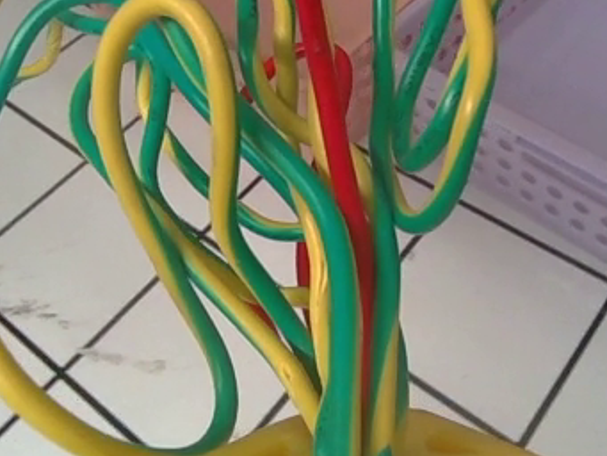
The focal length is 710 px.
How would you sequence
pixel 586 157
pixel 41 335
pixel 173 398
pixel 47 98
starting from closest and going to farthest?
1. pixel 586 157
2. pixel 173 398
3. pixel 41 335
4. pixel 47 98

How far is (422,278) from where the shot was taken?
14.26 inches

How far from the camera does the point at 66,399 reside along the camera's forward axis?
0.35 metres

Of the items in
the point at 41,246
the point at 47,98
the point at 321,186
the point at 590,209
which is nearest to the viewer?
the point at 321,186

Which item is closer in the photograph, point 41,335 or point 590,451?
point 590,451

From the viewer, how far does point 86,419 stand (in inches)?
13.57

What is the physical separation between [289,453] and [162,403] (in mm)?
278

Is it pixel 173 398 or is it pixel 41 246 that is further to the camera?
pixel 41 246

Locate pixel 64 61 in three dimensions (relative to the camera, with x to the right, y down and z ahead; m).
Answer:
(-0.168, -0.117, 0.500)

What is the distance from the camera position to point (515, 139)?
0.31 meters

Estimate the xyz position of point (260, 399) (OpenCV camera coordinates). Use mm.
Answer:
(-20, 81, 338)

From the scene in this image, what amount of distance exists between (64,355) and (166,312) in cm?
5.4

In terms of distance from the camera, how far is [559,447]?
30.5 cm

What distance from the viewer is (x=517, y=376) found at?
326mm

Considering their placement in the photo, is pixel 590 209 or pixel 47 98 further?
pixel 47 98

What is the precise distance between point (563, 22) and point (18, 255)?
370mm

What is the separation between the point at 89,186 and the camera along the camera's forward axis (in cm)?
42.9

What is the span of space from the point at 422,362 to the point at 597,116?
7.40 inches

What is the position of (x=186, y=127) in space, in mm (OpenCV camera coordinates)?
(-73, -63, 441)

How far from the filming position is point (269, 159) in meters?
0.08

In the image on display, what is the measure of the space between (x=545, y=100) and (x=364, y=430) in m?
0.39

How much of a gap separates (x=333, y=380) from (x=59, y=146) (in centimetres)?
41.8

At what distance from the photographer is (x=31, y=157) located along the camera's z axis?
17.70 inches
